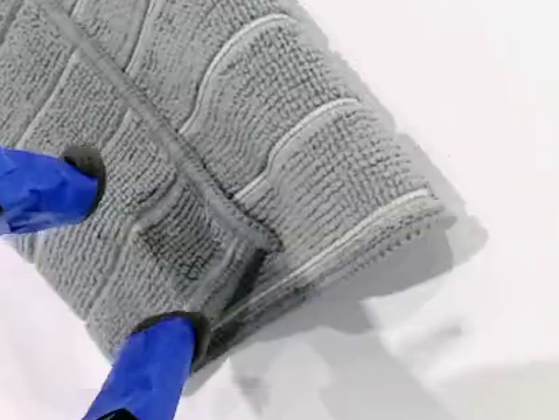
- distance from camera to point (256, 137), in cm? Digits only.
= 13.6
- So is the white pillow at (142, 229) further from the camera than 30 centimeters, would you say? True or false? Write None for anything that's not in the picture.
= None
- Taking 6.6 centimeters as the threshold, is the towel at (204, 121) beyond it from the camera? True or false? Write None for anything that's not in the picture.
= true
